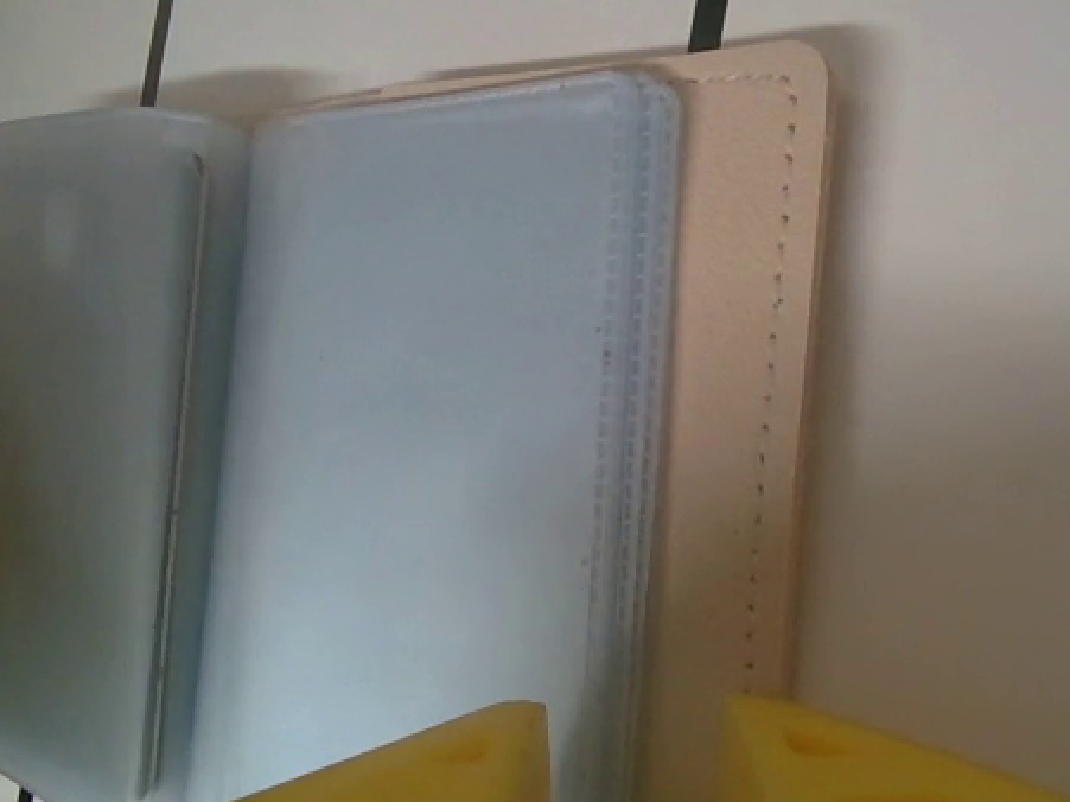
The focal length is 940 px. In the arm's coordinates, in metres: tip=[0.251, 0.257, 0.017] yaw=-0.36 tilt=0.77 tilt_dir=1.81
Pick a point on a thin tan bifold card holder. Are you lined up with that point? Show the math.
Thin tan bifold card holder: pixel (776, 371)
Spot straight below the gripper: (645, 744)
Error right in the picture ≈ 0.015 m
Error up in the picture ≈ 0.037 m
Picture right, in the arm's axes = (cos(yaw), sin(yaw)) = (cos(-0.36), sin(-0.36)) = (0.936, -0.352)
Picture up, in the arm's axes = (-sin(yaw), cos(yaw)) = (0.352, 0.936)
Move = error right × picture right + error up × picture up = 0.015 × (0.936, -0.352) + 0.037 × (0.352, 0.936) = (0.027, 0.029) m
New position = tip + move = (0.251, 0.257) + (0.027, 0.029) = (0.278, 0.286) m
Distance to move = √(0.027² + 0.029²) = 0.040 m
Lined up (within 0.02 m)? 0.040 ≥ 0.02, so no
